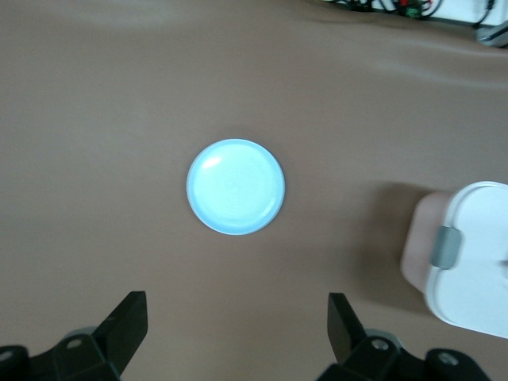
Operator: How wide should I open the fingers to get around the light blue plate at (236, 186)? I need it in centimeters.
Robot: 19.1 centimeters
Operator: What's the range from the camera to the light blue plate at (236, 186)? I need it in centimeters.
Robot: 61.0 centimeters
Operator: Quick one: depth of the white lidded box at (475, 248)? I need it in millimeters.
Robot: 480 millimeters
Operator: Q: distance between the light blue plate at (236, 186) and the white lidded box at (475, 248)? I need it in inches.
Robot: 16.5 inches
